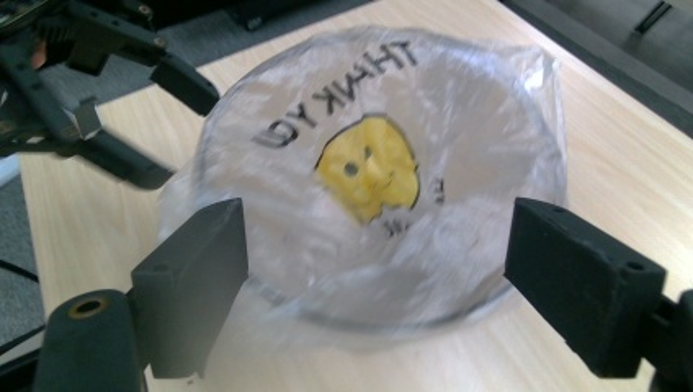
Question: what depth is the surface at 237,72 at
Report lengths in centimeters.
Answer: 41.5

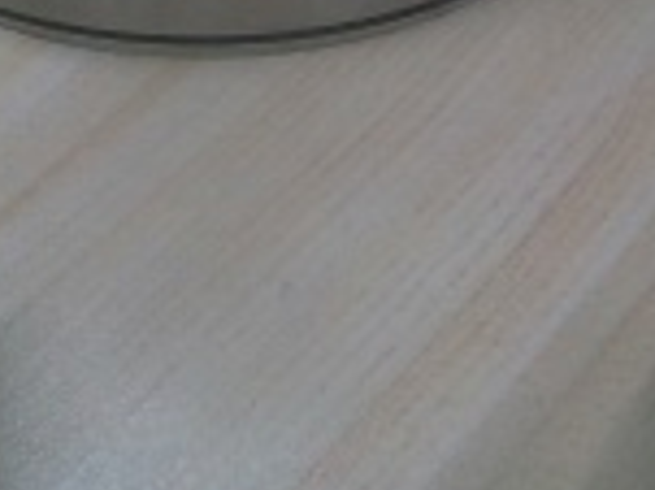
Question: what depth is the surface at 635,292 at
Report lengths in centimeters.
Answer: 10.8

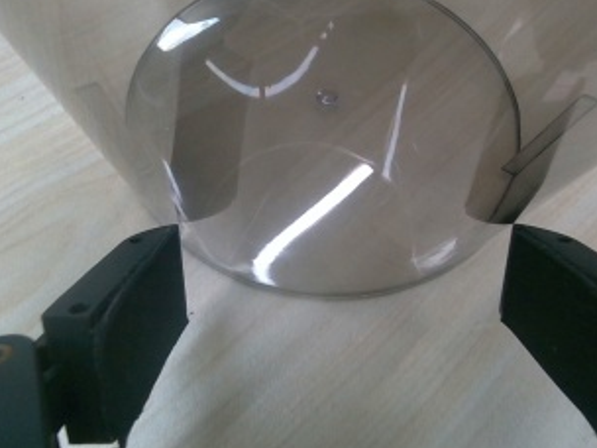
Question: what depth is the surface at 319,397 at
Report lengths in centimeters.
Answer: 11.4

